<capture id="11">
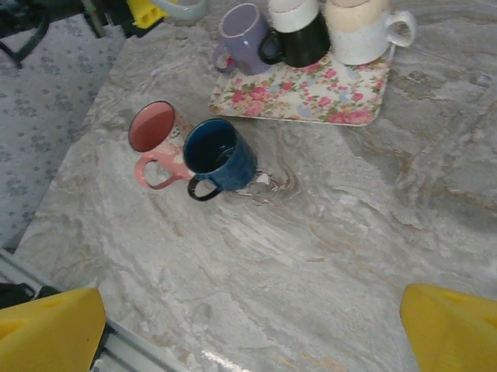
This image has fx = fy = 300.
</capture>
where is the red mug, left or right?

Left.

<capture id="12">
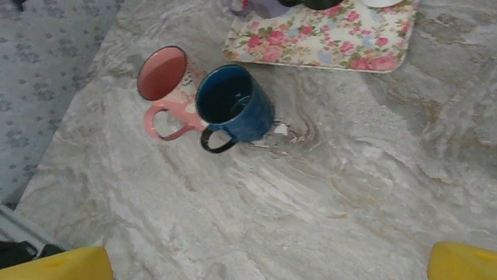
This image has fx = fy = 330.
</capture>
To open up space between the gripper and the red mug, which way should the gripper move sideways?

Right.

